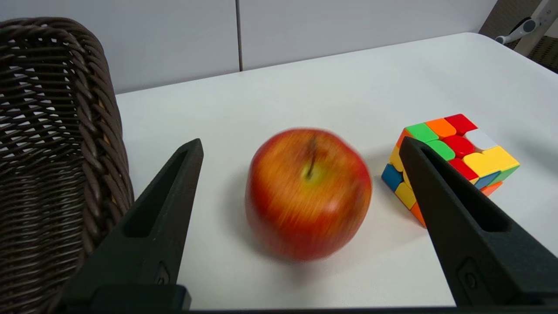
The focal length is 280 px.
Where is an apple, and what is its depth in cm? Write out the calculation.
Position in the image: (308, 186)
Endpoints: (296, 260), (319, 129)
Apparent span = sqrt((319 - 296)^2 + (260 - 129)^2) = 133 px
Physical span: about 8.1 cm
Depth = focal length * physical span / apparent span = 280 * 8.1 / 133 = 17.1 cm
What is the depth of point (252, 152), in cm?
26.5
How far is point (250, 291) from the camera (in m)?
0.182
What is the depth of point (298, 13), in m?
0.332
